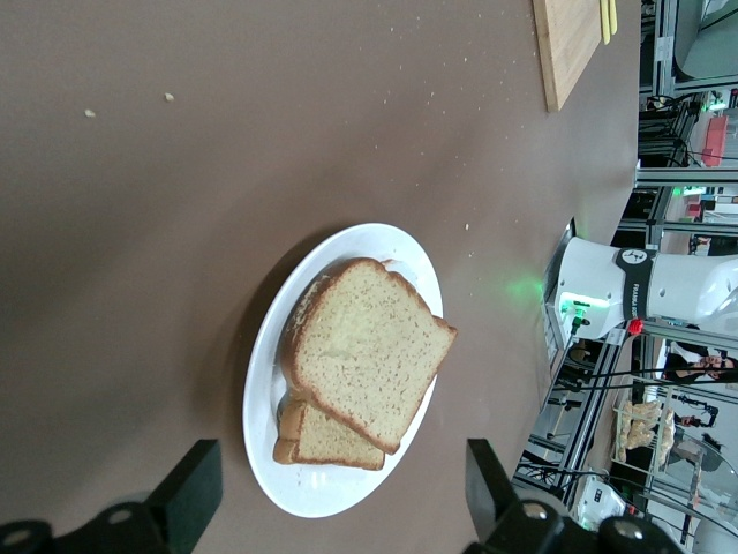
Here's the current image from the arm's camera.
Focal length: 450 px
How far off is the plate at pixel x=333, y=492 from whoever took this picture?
About 358 mm.
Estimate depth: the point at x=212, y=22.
About 250 mm.
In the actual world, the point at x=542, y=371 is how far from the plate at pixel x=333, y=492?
About 601 mm.
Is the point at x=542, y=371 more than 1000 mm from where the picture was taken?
No.
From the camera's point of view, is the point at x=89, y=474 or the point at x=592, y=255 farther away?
The point at x=592, y=255.
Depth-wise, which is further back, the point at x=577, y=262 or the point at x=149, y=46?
The point at x=577, y=262.
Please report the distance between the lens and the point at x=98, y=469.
About 237 mm.
